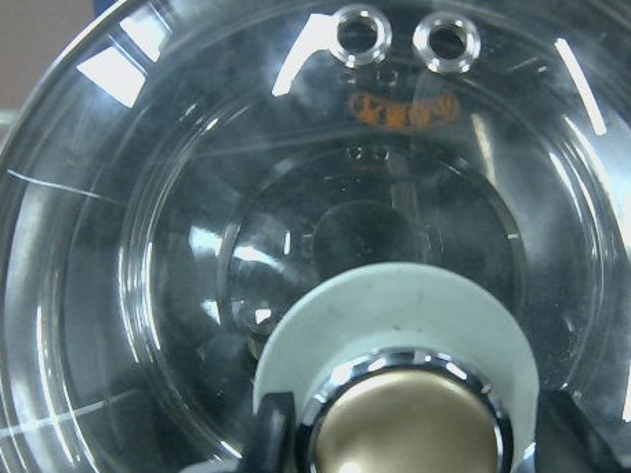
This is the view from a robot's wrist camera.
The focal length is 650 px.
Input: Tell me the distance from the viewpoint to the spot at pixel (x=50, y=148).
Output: 18.0 cm.
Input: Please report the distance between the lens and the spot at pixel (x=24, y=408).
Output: It's 19.7 cm away.
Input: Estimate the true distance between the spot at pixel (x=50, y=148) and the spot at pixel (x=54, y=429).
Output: Close to 8.5 cm.
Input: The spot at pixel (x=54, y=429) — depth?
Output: It's about 20.1 cm away.
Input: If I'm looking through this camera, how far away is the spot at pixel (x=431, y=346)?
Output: I'd estimate 13.5 cm.
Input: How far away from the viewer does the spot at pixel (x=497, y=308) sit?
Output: Close to 14.9 cm.
